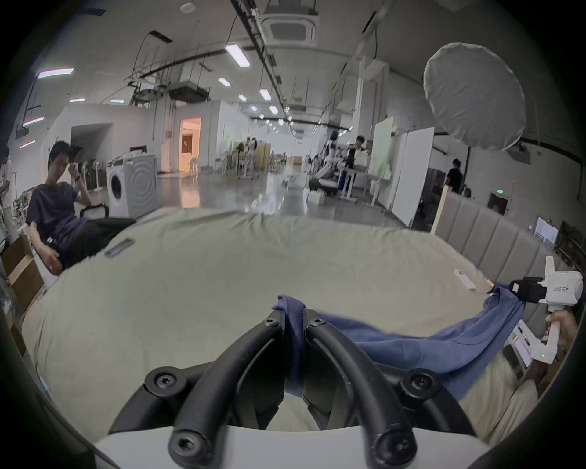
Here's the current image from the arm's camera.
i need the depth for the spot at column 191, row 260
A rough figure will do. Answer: 0.5 m
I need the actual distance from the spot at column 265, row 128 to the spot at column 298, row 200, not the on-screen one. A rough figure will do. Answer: 4.8 m
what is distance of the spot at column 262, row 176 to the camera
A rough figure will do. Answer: 5.7 m
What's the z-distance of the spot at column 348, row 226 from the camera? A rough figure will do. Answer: 1.0 m
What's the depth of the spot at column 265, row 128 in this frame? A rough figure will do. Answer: 6.2 m
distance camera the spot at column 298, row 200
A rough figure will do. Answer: 3.4 m
